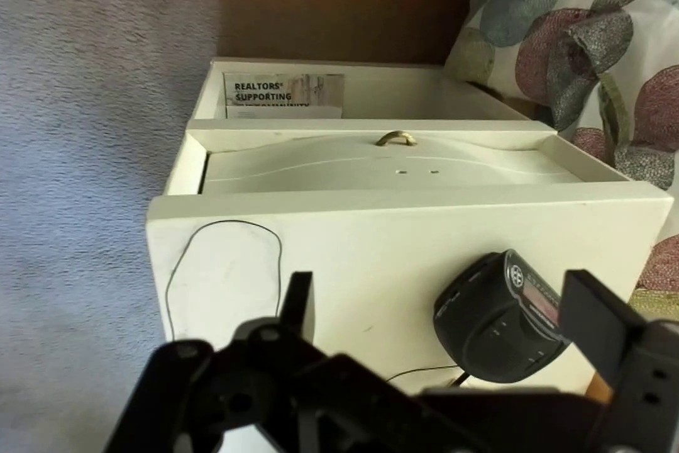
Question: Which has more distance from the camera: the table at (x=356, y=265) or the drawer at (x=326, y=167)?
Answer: The drawer is further away.

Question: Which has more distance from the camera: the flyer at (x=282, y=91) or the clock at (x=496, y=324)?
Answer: The flyer is further away.

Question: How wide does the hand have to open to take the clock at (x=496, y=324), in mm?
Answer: I'd put it at 111 mm.

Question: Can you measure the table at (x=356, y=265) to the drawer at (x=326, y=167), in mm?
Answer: I'd say 148 mm.

